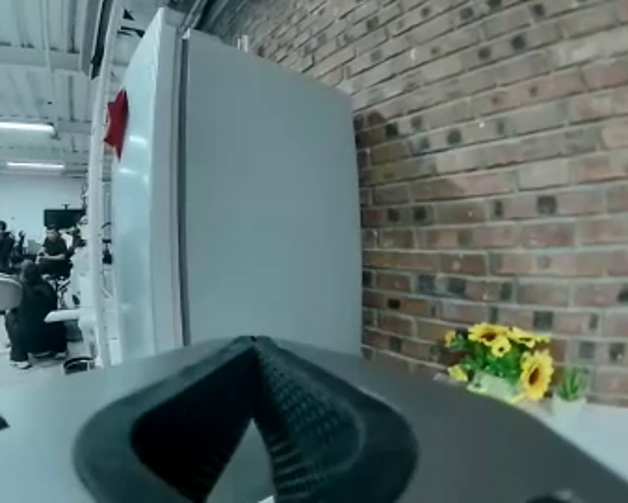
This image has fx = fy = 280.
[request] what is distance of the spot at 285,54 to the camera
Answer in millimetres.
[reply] approximately 971 mm
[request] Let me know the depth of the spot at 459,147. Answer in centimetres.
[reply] approximately 61.7 cm
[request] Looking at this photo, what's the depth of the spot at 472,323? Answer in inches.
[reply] approximately 25.5 in
